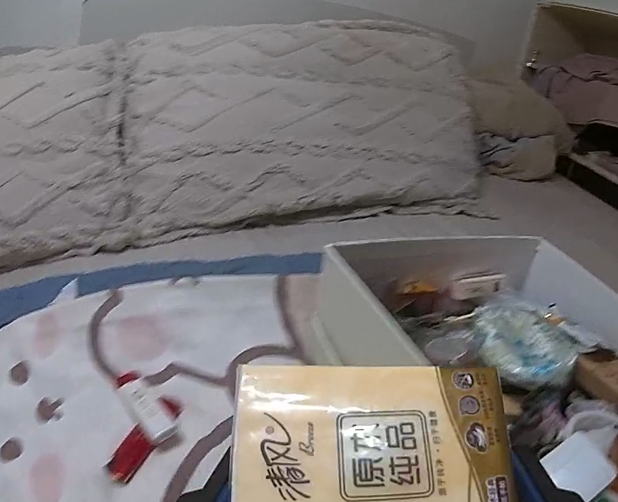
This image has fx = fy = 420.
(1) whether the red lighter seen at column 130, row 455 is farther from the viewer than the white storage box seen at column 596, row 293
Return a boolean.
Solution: false
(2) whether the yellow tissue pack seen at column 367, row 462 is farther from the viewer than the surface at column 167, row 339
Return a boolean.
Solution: false
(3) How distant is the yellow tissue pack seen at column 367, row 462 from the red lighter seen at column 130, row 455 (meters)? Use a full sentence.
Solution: In the real scene, the red lighter seen at column 130, row 455 and the yellow tissue pack seen at column 367, row 462 are separated by 0.236 meters, point to point.
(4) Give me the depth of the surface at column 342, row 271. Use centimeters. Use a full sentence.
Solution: The surface at column 342, row 271 sits 29.6 centimeters from the camera.
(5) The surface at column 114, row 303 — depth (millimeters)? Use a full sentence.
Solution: In camera coordinates, the surface at column 114, row 303 has a depth of 357 millimeters.
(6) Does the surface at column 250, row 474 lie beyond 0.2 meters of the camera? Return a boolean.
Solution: false
